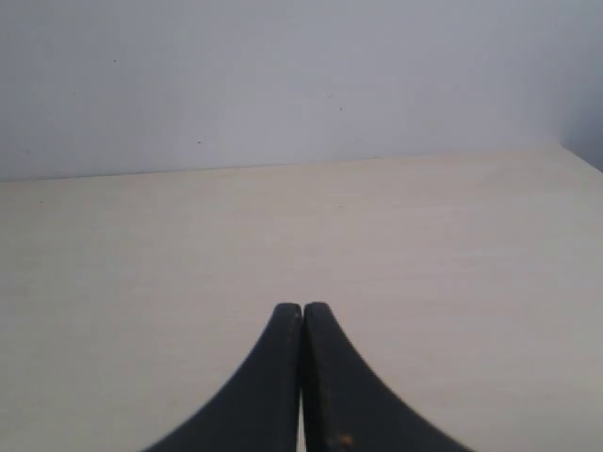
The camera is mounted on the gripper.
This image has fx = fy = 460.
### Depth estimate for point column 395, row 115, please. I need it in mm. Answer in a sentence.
In this image, the depth of point column 395, row 115 is roughly 668 mm.

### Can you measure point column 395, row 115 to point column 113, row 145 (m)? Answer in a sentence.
From point column 395, row 115 to point column 113, row 145 it is 0.409 m.

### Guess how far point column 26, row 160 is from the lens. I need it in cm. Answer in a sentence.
The range from the camera to point column 26, row 160 is 68.4 cm.

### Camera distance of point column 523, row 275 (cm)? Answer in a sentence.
Point column 523, row 275 is at a depth of 44.3 cm.

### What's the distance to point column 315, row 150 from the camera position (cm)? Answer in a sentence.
The distance from the camera to point column 315, row 150 is 69.3 cm.

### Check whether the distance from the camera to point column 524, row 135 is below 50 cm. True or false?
False.

